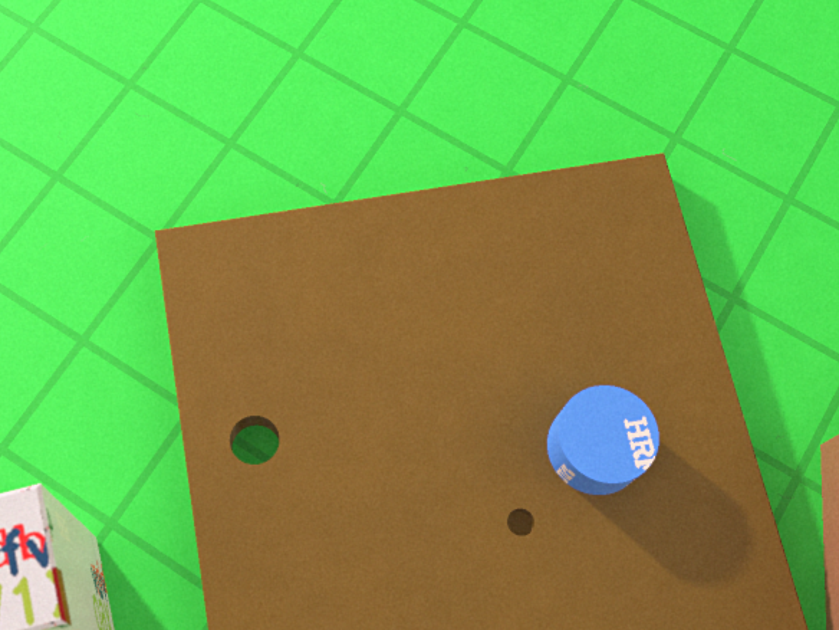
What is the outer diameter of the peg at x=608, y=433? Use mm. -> 23
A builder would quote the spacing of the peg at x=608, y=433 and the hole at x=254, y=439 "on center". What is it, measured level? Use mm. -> 80
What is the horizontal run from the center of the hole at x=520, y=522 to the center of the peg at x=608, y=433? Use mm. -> 26
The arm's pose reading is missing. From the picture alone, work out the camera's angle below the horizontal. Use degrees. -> 70
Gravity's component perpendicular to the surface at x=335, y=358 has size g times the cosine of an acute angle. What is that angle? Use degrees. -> 0
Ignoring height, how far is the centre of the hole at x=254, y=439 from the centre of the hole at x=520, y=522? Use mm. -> 65
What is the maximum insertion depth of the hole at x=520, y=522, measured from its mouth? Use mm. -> 3
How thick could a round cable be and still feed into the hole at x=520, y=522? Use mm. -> 6
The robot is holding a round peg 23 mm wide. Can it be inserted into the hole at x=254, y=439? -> no
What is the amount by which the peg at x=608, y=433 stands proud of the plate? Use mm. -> 13
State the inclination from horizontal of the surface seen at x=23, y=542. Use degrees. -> 0
